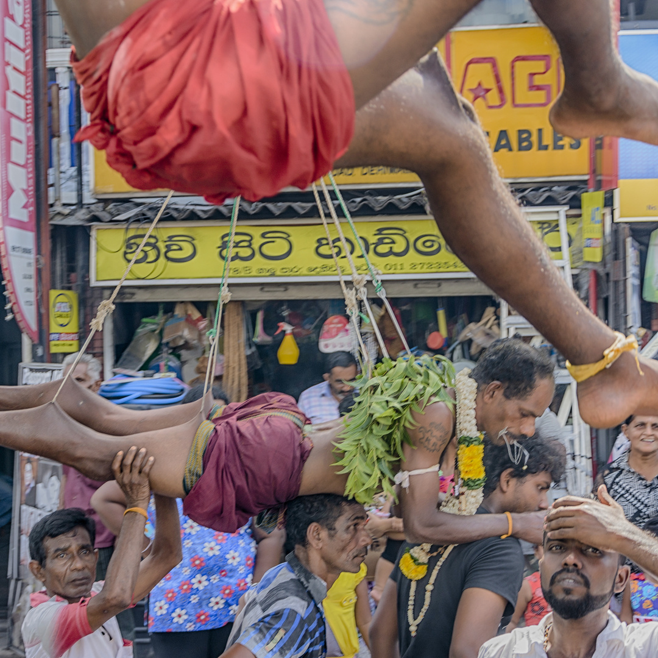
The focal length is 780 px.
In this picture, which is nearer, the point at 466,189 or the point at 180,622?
the point at 466,189

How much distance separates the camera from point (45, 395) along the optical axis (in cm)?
301

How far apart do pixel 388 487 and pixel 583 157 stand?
5036 mm

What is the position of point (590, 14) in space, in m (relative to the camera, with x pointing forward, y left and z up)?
(1.67, -0.56, 0.67)

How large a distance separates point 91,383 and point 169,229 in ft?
6.99

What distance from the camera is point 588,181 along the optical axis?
6.77 meters

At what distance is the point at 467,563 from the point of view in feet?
9.70

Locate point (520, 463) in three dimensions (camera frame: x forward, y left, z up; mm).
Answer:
(3375, -822, -578)

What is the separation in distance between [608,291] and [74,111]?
192 inches

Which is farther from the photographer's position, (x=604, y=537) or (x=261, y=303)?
(x=261, y=303)

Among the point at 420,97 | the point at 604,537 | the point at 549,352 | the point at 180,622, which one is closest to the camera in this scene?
the point at 420,97

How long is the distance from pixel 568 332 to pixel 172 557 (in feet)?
5.92

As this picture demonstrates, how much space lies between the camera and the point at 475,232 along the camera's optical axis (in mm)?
1881

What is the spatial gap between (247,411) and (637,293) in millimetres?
4756

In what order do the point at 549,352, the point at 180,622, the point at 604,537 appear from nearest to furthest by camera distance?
the point at 604,537
the point at 180,622
the point at 549,352

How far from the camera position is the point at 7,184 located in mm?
5891

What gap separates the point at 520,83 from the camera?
6891 millimetres

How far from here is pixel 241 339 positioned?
267 inches

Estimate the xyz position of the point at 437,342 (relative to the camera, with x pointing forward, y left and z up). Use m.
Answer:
(6.79, -0.94, -0.11)

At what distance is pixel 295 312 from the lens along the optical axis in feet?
22.9

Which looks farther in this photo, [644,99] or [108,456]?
[108,456]

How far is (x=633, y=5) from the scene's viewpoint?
7.23 metres

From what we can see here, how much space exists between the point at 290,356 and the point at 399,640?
3.80 metres
